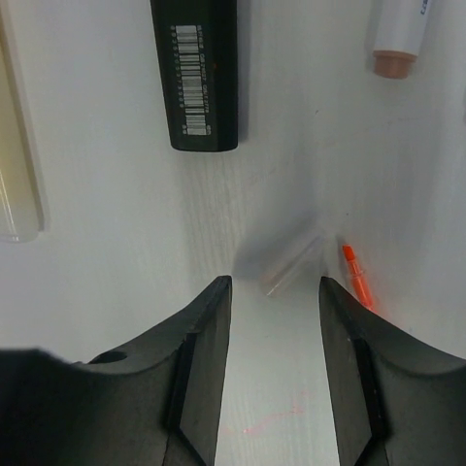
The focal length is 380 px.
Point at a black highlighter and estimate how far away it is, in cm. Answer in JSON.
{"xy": [195, 74], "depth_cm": 11.8}
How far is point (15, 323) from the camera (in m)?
0.19
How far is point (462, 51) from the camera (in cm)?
11.3
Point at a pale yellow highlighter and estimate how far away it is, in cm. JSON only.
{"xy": [4, 127], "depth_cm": 14.3}
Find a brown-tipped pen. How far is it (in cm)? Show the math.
Position in the image: (398, 34)
Edges: (377, 32), (421, 42)
Size in the image = sqrt((421 - 377)^2 + (42 - 32)^2) = 45 px
Physical size: about 1.3 cm
Depth = focal length * physical size / size in the image = 380 * 1.3 / 45 = 11.0 cm
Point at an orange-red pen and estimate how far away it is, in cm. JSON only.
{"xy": [357, 280], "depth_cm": 14.2}
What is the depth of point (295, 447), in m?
0.19
